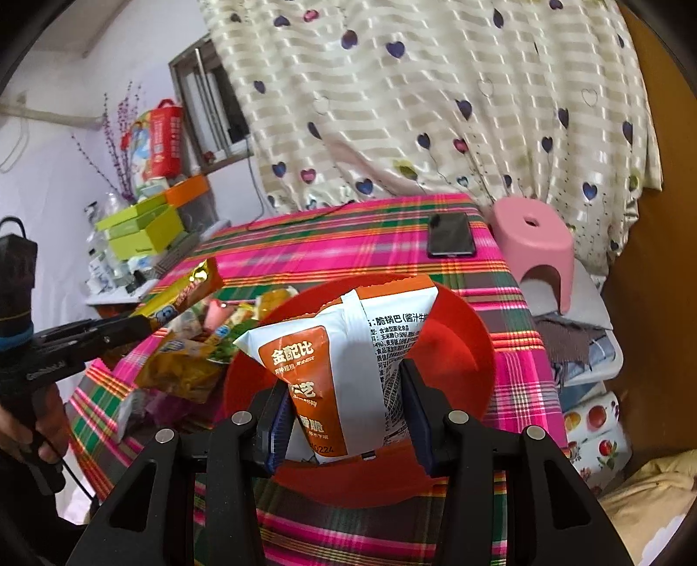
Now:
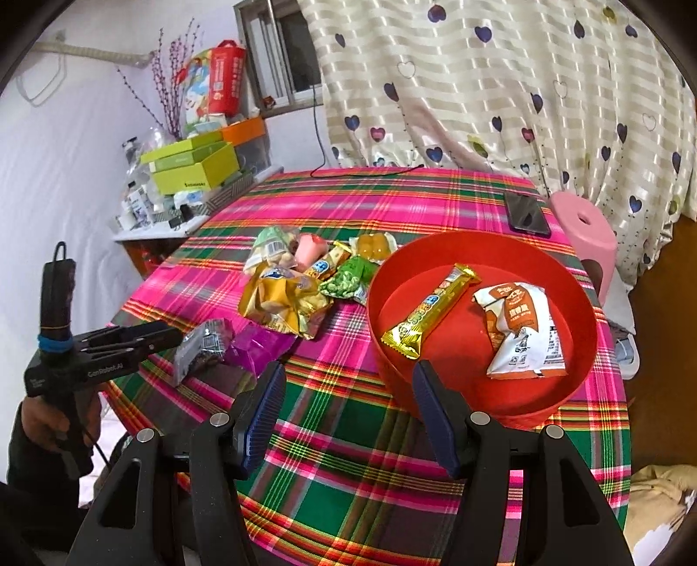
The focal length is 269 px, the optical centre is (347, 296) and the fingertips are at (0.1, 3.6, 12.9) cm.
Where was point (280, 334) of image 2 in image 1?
[180, 399]
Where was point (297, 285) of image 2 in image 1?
[185, 356]
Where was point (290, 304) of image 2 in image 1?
[179, 374]
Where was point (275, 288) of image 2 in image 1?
[163, 362]
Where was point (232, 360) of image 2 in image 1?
[151, 422]
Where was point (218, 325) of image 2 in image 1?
[142, 392]
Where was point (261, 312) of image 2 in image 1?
[157, 382]
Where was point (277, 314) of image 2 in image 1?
[173, 383]
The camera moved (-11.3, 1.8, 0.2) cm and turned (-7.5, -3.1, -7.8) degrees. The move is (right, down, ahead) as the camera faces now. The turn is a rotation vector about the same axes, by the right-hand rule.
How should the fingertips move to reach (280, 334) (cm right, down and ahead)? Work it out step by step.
In image 1: (180, 399)
Lens distortion: too large to triangulate
Depth by eye ≈ 25.1 cm
Right of the camera ≈ -6.5 cm
Down from the camera ≈ 3.7 cm
Offset = (right, down, depth) - fingertips = (-6.5, 3.7, 25.1) - (0.1, 3.6, 12.9) = (-6.6, 0.1, 12.2) cm
Would the fingertips close on that exact spot? no
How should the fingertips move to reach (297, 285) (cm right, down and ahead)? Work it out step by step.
In image 1: (185, 356)
Lens distortion: too large to triangulate
Depth by eye ≈ 24.8 cm
Right of the camera = (x - centre x) × depth / focal length = (297 - 347) × 24.8 / 269 = -4.6 cm
Down from the camera = (y - centre y) × depth / focal length = (285 - 296) × 24.8 / 269 = -1.0 cm
Offset = (right, down, depth) - fingertips = (-4.6, -1.0, 24.8) - (0.1, 3.6, 12.9) = (-4.7, -4.6, 11.9) cm
Would the fingertips close on that exact spot? no
